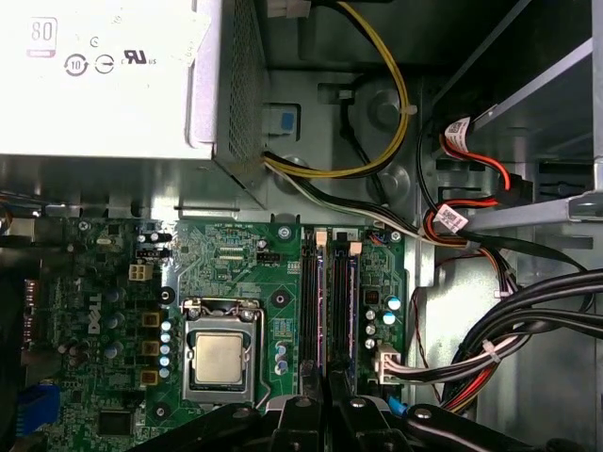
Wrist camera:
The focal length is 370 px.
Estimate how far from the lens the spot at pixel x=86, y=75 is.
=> 10.5cm
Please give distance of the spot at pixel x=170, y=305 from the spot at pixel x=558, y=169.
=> 27.5cm
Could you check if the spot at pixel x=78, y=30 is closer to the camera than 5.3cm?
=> no
